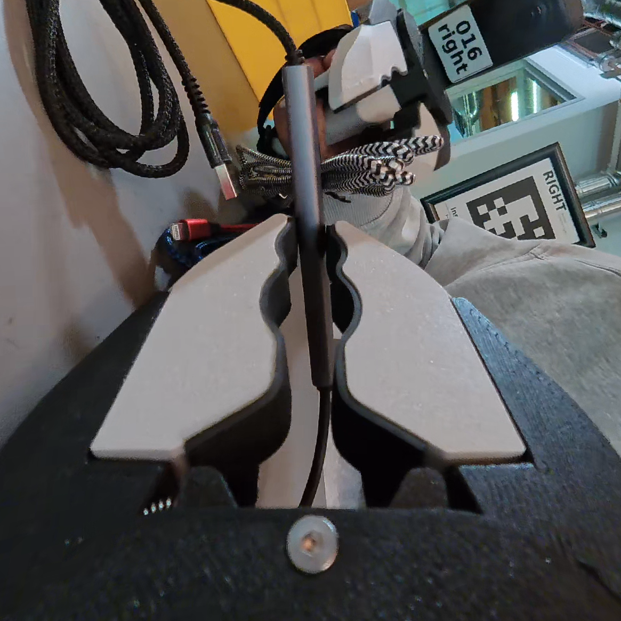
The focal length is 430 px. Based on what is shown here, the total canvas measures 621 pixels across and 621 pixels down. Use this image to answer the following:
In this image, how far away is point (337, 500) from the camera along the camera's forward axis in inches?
11.51

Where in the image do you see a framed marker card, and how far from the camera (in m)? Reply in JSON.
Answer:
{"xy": [511, 204], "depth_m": 0.912}

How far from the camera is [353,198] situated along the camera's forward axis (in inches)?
13.40

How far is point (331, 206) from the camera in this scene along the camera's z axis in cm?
33.3

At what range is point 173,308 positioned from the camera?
0.092 metres

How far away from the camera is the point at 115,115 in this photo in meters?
0.147

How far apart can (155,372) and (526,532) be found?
0.061m

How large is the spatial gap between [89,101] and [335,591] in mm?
136

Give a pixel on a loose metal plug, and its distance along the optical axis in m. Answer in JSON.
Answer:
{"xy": [223, 177], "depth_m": 0.148}

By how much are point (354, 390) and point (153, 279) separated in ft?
0.316

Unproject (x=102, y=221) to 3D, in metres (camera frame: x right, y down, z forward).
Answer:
(-0.062, -0.028, 0.128)

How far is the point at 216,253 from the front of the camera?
107 mm

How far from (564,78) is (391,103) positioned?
3.850 m

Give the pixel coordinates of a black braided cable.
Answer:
[73,16]

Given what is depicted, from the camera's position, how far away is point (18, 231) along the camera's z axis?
9.8 cm

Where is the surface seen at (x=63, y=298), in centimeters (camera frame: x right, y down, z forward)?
(-6.0, -0.4, 10.7)

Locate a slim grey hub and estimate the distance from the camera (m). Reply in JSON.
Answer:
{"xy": [309, 237], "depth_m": 0.129}

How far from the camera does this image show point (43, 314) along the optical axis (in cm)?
10.1
